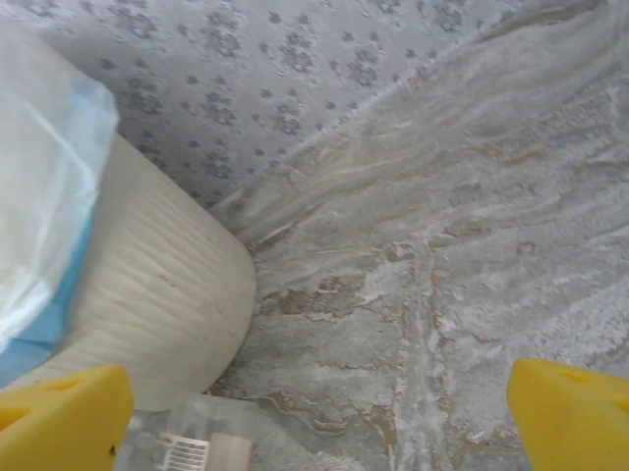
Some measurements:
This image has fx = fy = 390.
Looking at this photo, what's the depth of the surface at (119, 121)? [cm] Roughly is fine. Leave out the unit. 45
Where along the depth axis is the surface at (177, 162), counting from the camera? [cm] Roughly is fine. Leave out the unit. 51
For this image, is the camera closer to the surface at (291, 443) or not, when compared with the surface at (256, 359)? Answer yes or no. yes
